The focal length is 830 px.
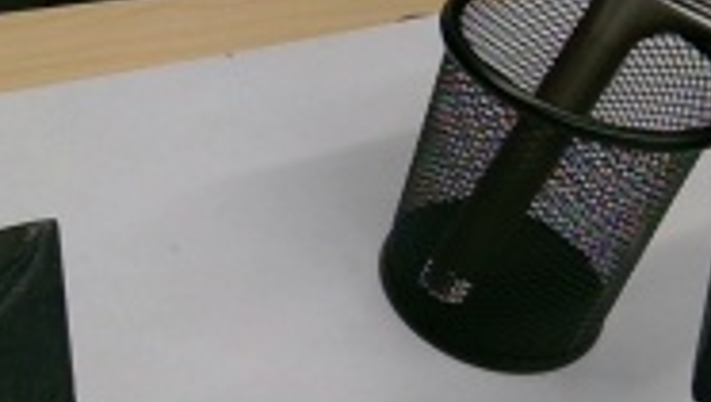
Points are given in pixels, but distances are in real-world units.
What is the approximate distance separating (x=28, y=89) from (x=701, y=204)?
11.55 inches

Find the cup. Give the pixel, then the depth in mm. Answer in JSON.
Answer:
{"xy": [563, 193], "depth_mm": 228}

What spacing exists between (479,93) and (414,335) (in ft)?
0.299

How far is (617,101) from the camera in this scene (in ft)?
0.903

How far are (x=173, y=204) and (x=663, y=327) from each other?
186 mm

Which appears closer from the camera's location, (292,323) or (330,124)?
(292,323)

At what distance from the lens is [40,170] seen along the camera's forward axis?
12.10 inches

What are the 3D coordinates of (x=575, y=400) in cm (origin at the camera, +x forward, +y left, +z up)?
(27.0, -7.2, -6.5)

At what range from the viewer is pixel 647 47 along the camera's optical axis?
27.1 centimetres

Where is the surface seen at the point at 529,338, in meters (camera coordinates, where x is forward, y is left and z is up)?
(0.267, -0.056, -0.045)

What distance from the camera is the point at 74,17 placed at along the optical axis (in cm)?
43.4

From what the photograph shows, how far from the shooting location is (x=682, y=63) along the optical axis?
0.866ft

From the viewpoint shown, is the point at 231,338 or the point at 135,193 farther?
the point at 135,193

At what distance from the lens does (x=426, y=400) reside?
0.258 metres

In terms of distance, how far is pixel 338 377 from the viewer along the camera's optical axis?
25.8 cm

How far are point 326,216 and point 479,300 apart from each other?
80 millimetres

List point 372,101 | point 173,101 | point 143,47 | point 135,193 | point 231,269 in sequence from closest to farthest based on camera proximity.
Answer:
point 231,269
point 135,193
point 173,101
point 372,101
point 143,47

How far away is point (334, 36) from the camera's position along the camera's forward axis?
42.5cm
